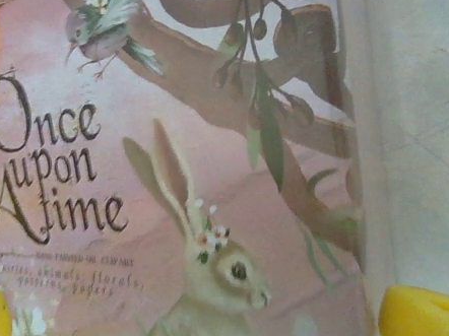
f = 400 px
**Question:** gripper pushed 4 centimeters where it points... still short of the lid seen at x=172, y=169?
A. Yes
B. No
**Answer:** B

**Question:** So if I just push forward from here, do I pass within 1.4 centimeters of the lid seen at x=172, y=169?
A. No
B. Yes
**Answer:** A

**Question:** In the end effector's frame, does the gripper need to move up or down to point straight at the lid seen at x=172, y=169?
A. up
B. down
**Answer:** A

